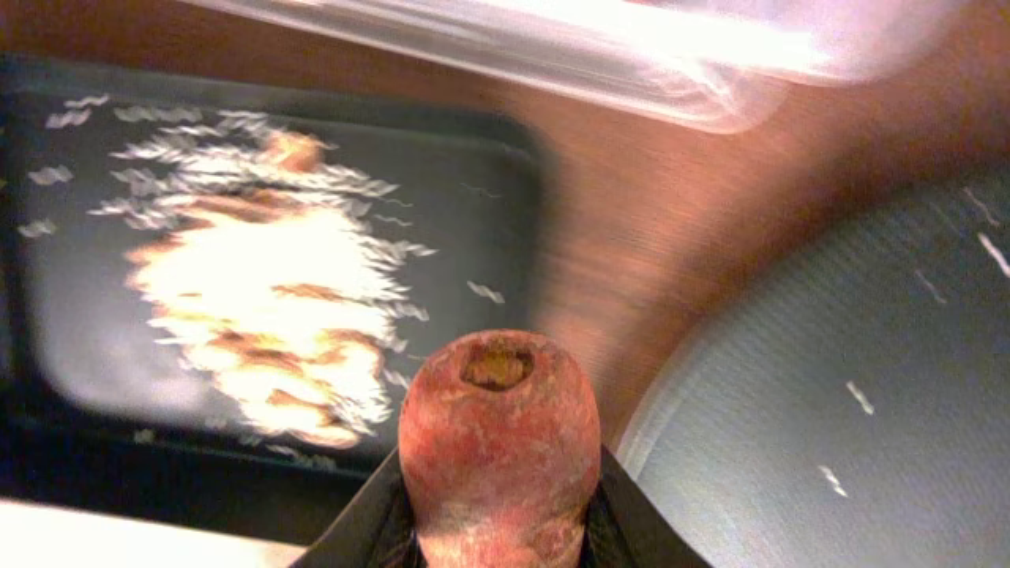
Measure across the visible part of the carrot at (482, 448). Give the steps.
Actual size ≈ 2.9 cm
Edges: (400, 448), (600, 448)
Size in pixels = 600 - 400 = 200 px
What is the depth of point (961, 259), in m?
0.21
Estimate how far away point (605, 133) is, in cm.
21.0
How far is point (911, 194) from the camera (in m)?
0.21
